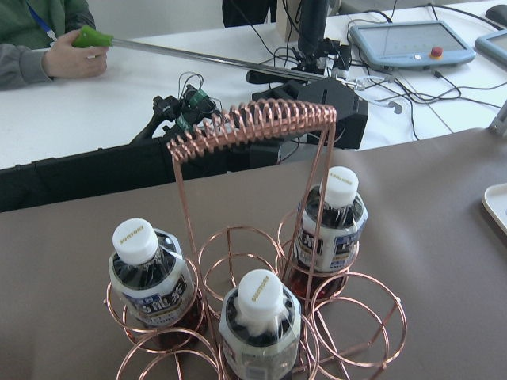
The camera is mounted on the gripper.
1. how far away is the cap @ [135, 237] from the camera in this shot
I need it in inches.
About 10.6in.
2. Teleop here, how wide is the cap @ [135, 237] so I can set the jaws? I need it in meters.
About 0.030m.
